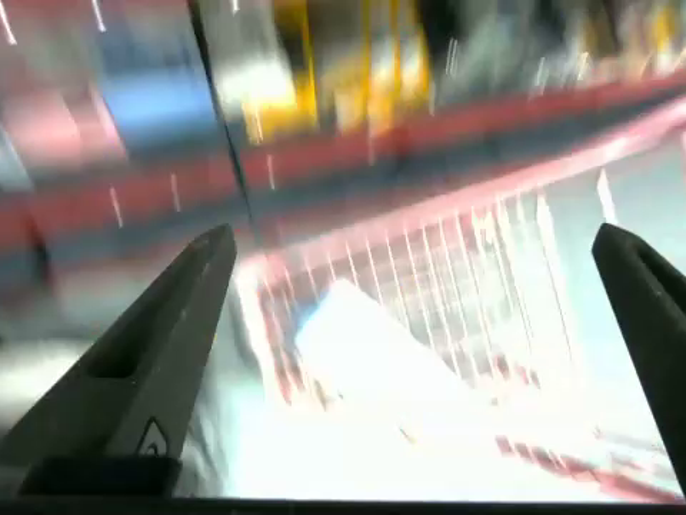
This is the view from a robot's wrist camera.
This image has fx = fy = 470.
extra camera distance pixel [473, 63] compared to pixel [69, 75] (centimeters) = 9
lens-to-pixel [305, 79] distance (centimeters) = 60
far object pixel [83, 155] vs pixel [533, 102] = pixel [533, 102]
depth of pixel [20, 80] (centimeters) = 55
